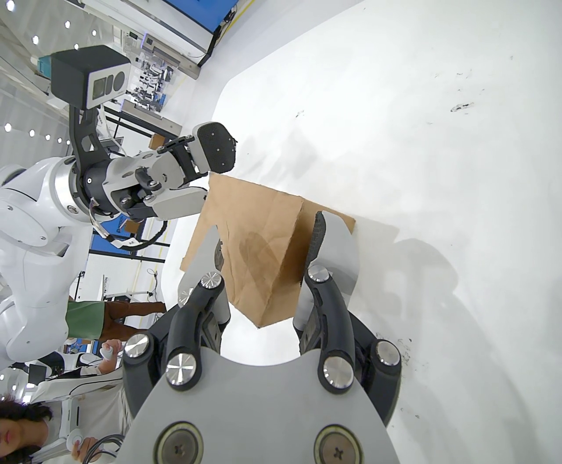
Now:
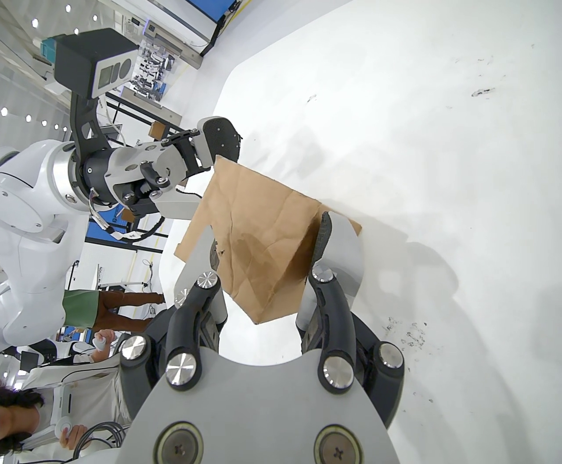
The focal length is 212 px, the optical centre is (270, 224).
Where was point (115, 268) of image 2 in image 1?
[120, 278]
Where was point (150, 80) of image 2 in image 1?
[150, 92]
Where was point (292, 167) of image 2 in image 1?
[287, 168]
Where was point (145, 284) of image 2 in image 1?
[150, 294]
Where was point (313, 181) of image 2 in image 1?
[309, 183]
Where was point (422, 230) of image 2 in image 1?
[417, 226]
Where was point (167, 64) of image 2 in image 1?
[166, 75]
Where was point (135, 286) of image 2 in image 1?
[141, 296]
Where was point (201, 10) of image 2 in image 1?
[197, 22]
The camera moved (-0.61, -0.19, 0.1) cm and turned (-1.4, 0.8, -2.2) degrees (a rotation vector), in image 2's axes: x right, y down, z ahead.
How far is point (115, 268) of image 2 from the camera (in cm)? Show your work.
In image 1: (120, 278)
Lens distortion: small
With the camera's turn undone = (120, 278) rotated by (1.4, -0.8, 2.2) degrees = (114, 267)
Disparity in x = 114 - 115 = -1 px, too small to triangulate
Estimated depth ~ 329.2 cm
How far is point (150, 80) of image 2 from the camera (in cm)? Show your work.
In image 1: (150, 92)
Lens distortion: small
With the camera's turn undone = (150, 92) rotated by (1.4, -0.8, 2.2) degrees = (149, 79)
Disparity in x = 149 - 150 = -1 px, too small to triangulate
Estimated depth ~ 388.0 cm
